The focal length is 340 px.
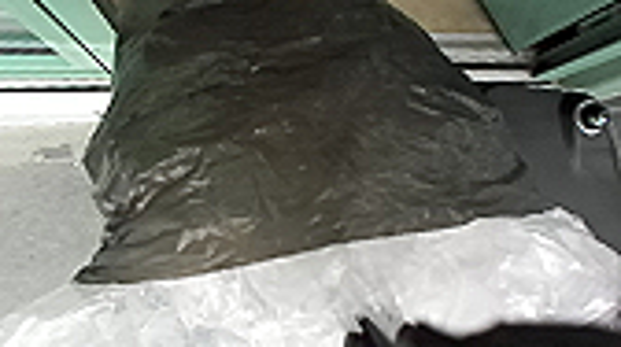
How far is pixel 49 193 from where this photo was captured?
2.146 feet

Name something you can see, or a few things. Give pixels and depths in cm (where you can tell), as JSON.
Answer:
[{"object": "trash bag", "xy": [304, 138]}, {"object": "pale floor", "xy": [42, 201], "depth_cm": 64.9}, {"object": "metal threshold strip", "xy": [467, 46], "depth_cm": 85.0}]

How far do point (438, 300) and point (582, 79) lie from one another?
999 millimetres

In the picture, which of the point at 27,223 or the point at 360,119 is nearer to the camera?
the point at 360,119

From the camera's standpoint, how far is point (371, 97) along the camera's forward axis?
19.5 centimetres

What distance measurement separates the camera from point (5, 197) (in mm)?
641

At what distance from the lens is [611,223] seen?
21.81 inches

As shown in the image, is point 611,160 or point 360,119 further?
point 611,160

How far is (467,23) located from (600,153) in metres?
0.488

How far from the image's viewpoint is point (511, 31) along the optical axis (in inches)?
33.24

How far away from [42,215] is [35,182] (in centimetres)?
6.7

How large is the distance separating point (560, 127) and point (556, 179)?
101mm

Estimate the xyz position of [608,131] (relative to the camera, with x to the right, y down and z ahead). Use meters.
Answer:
(0.477, -0.068, 0.538)

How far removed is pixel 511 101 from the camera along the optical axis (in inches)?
20.75

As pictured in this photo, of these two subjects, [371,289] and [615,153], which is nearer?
[371,289]

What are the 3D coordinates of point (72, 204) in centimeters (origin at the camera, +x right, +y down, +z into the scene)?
(-46.9, 6.2, 66.0)

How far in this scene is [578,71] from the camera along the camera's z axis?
83.7cm

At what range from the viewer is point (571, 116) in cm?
52.9
